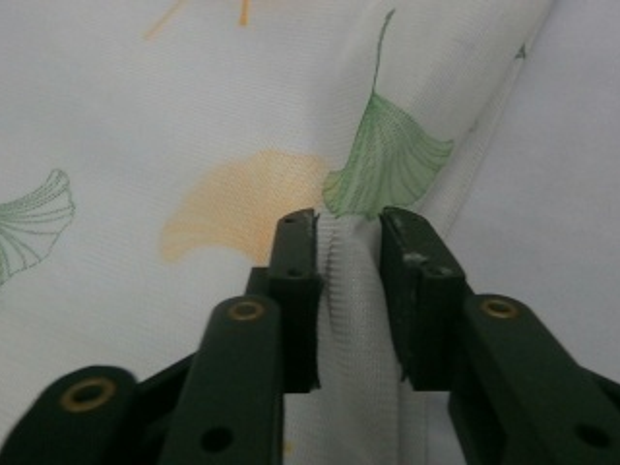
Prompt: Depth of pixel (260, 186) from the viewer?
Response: Depth: 10.8 centimeters.

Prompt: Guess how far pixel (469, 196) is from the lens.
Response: I'd say 10.5 centimeters.

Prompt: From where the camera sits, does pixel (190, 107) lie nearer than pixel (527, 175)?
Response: nope

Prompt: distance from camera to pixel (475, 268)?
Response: Roughly 11.0 centimeters from the viewpoint.

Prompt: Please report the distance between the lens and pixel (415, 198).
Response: That's 10.7 centimeters.

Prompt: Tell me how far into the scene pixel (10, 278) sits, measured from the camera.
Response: I'd say 12.5 centimeters.

